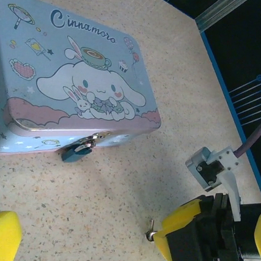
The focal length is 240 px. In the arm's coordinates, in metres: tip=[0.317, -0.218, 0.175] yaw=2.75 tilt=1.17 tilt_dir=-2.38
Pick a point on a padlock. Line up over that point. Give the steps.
Padlock: pixel (76, 151)
Spot straight below the gripper: (2, 249)
Offset right in the picture ≈ 0.040 m
Offset up in the picture ≈ 0.094 m
Picture right, in the arm's axes = (cos(yaw), sin(yaw)) = (cos(2.75), sin(2.75)) = (-0.924, 0.382)
Picture up, in the arm's axes = (-sin(yaw), cos(yaw)) = (-0.382, -0.924)
Move = offset right × picture right + offset up × picture up = 0.040 × (-0.924, 0.382) + 0.094 × (-0.382, -0.924) = (-0.073, -0.072) m
New position = tip + move = (0.317, -0.218) + (-0.073, -0.072) = (0.244, -0.290) m
Distance to move = √((-0.073)² + (-0.072)²) = 0.103 m
Lined up before moving (within 0.02 m)? 0.103 ≥ 0.02, so no
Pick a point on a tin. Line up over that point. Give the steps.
Tin: pixel (67, 70)
Spot straight below the gripper: (2, 249)
Offset right in the picture ≈ -0.008 m, ignoring height (the point only appears right of the landing spot because of the viewpoint)
Offset up in the picture ≈ 0.140 m
Picture right, in the arm's axes = (cos(yaw), sin(yaw)) = (cos(2.75), sin(2.75)) = (-0.924, 0.382)
Picture up, in the arm's axes = (-sin(yaw), cos(yaw)) = (-0.382, -0.924)
Move = offset right × picture right + offset up × picture up = -0.008 × (-0.924, 0.382) + 0.140 × (-0.382, -0.924) = (-0.046, -0.132) m
New position = tip + move = (0.317, -0.218) + (-0.046, -0.132) = (0.271, -0.350) m
Distance to move = √((-0.046)² + (-0.132)²) = 0.140 m
Lined up before moving (within 0.02 m)? 0.140 ≥ 0.02, so no
